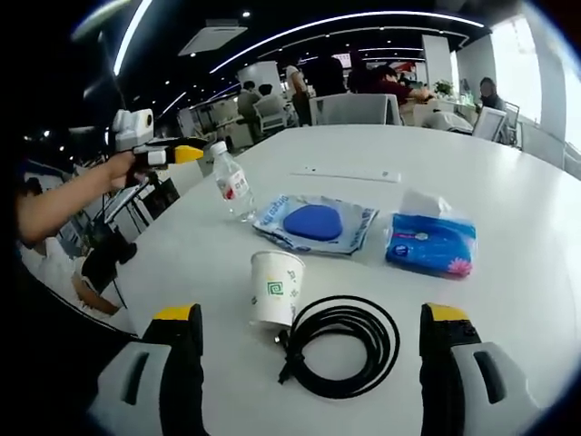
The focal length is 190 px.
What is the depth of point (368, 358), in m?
0.163
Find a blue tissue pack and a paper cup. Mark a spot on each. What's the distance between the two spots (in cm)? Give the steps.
Blue tissue pack: at (434, 245), depth ~ 22.5 cm
Paper cup: at (277, 270), depth ~ 21.4 cm
Offset across the image ~ 21.4 cm
Depth offset = 22.5 - 21.4 = 1.1 cm
Distance = sqrt(offset across the image**2 + depth offset**2) = sqrt(21.4**2 + 1.1**2) = 21.4 cm
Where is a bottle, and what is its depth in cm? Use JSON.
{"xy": [229, 173], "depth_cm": 35.3}
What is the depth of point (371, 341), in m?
0.177
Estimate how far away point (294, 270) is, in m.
0.227
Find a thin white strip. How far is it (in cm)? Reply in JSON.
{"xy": [216, 68], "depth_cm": 366.4}
